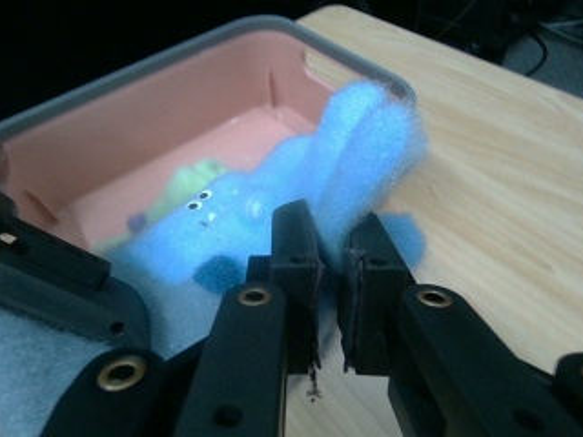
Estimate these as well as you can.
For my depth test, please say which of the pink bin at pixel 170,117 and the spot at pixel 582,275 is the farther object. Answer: the pink bin at pixel 170,117
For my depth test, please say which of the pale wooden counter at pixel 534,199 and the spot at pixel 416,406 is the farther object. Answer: the pale wooden counter at pixel 534,199
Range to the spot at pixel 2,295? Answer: approx. 8.1 centimeters
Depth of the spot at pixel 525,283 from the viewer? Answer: approx. 26.4 centimeters
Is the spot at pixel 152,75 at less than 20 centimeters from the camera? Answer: no
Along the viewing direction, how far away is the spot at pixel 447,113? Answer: approx. 38.0 centimeters
